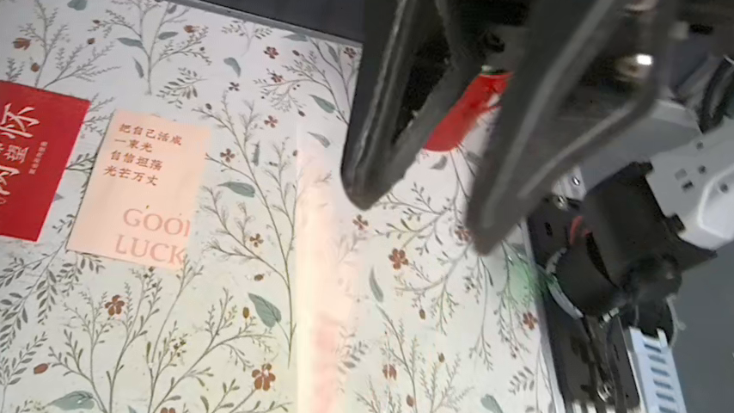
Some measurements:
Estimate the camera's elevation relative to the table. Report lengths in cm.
Approximately 45.8 centimetres.
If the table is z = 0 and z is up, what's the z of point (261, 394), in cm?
Approximately 0.0 centimetres.
